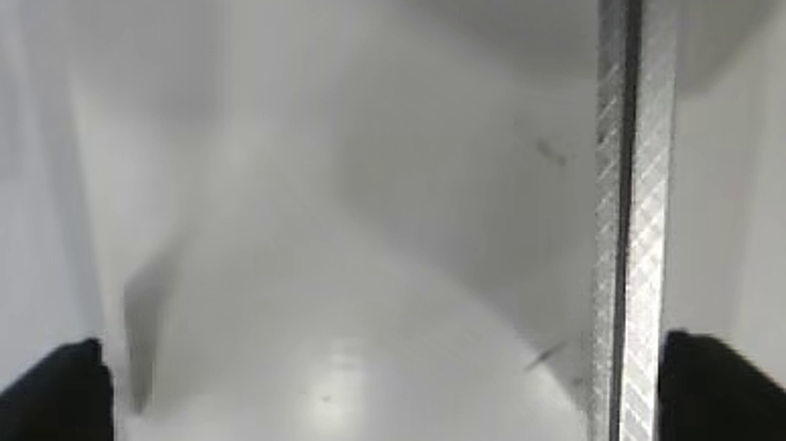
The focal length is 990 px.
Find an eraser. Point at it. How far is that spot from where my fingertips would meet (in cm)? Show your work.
Where the fingertips would meet: pixel (378, 403), depth ~ 12.1 cm
Eraser: pixel (344, 293), depth ~ 12.0 cm
Forward = object depth - fingertip depth = 12.0 - 12.1 = -0.1 cm
Right of the fingertips ~ -0.4 cm
Down from the fingertips ~ -1.3 cm
Total distance = sqrt(forward**2 + right**2 + down**2) = sqrt((-0.1)**2 + (-0.4)**2 + (-1.3)**2) = 1.4 cm
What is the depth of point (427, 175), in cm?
11.4
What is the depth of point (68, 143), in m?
0.152
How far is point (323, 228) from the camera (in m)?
0.117
